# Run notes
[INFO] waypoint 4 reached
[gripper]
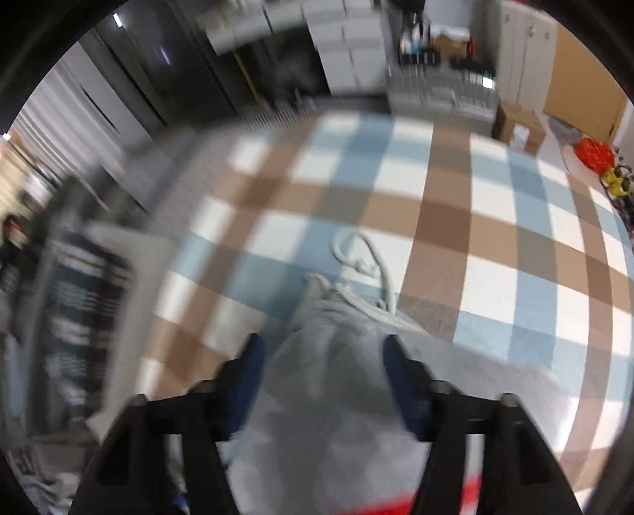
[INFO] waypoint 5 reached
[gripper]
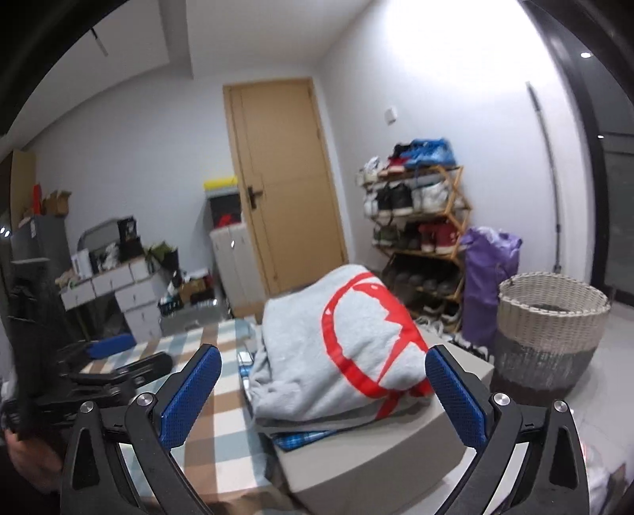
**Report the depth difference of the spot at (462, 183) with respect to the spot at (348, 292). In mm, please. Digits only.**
659

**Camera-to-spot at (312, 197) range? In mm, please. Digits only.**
2241

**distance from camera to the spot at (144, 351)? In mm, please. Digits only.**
689

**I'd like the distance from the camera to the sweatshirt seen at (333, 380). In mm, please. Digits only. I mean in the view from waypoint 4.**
188

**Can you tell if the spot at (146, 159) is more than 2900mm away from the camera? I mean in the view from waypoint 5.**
No.

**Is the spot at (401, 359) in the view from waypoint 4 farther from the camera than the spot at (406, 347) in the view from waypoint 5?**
No.

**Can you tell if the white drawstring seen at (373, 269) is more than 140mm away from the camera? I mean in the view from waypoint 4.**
Yes.

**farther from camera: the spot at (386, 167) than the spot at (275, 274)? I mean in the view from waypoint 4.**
Yes.

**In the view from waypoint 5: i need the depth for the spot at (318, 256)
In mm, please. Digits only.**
2387

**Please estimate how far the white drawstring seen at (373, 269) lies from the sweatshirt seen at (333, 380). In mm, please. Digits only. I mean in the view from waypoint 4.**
117

